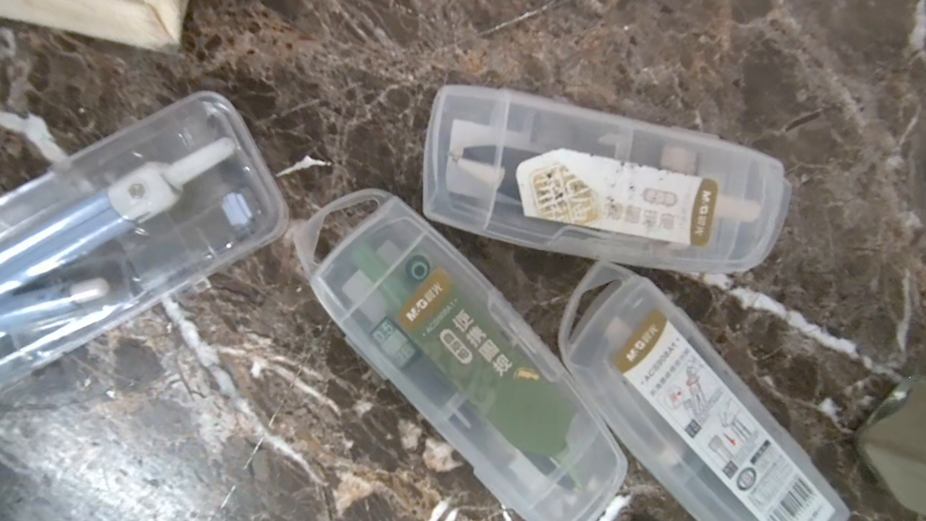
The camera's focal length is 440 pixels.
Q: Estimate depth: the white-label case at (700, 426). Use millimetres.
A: about 158 mm
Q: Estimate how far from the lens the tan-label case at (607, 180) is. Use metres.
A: about 0.146 m
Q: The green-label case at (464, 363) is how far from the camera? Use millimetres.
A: about 144 mm
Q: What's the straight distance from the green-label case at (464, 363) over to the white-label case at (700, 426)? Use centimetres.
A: about 9.0 cm
